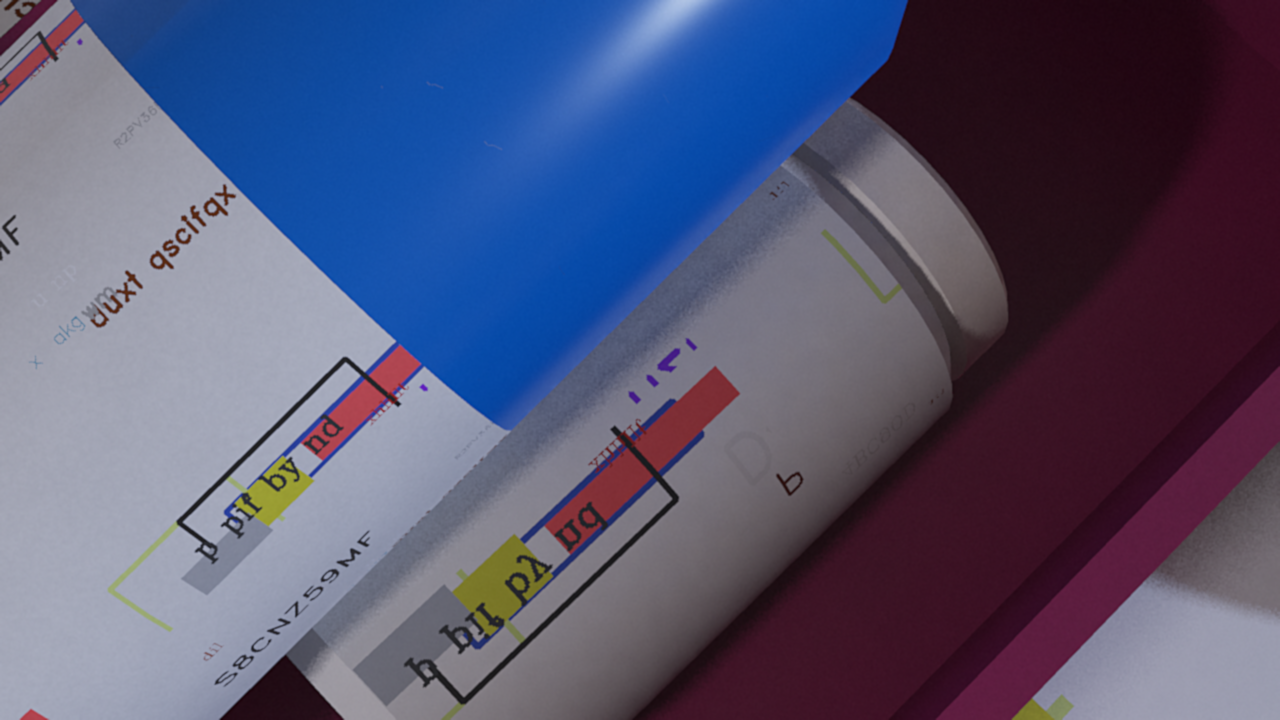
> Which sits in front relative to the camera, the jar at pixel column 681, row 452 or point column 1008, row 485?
jar at pixel column 681, row 452
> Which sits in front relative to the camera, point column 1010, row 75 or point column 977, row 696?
point column 977, row 696
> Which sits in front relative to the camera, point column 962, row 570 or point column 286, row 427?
point column 286, row 427
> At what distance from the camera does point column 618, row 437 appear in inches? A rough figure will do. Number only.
12
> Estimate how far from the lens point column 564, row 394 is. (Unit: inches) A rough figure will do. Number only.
12
